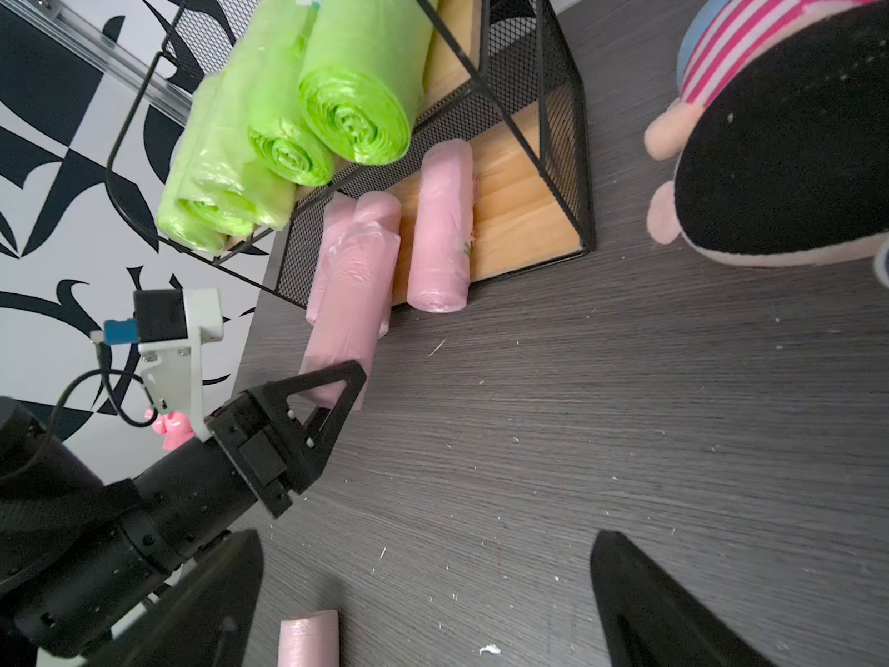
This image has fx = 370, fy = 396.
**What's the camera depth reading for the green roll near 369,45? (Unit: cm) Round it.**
15

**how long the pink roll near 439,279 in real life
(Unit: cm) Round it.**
14

